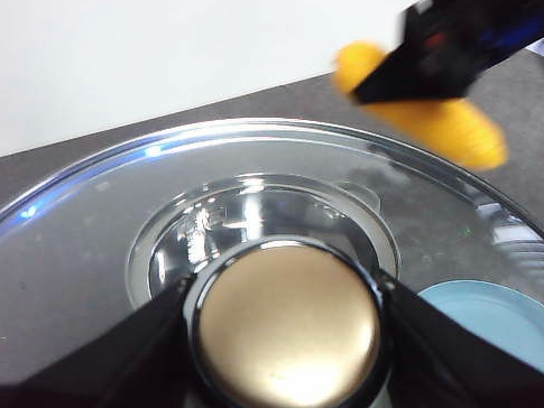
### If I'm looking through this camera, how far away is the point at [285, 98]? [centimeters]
About 94.3 cm.

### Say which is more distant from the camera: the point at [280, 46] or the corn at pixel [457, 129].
The point at [280, 46] is farther.

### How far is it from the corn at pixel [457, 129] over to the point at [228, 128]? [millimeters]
Approximately 179 mm.

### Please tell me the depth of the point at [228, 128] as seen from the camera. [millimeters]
219 mm.

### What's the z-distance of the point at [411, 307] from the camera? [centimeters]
That's 10.7 cm.

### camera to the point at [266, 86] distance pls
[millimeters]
977 mm.

